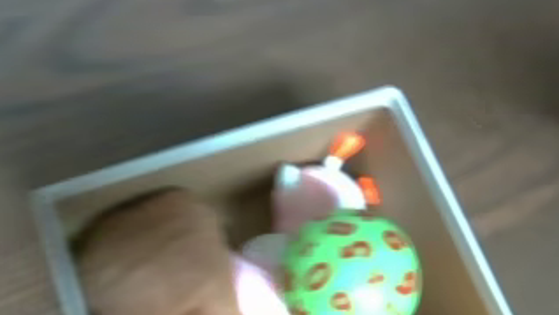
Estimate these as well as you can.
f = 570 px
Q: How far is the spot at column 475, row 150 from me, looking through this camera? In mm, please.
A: 425
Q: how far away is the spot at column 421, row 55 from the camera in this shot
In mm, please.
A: 448
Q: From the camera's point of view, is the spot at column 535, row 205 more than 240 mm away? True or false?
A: True
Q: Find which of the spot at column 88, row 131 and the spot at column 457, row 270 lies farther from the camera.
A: spot at column 88, row 131
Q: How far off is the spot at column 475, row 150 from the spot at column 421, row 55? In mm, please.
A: 82
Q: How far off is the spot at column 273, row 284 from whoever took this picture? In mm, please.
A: 295
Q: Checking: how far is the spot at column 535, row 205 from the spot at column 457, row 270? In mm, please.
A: 158
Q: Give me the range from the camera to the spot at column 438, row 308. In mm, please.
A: 318
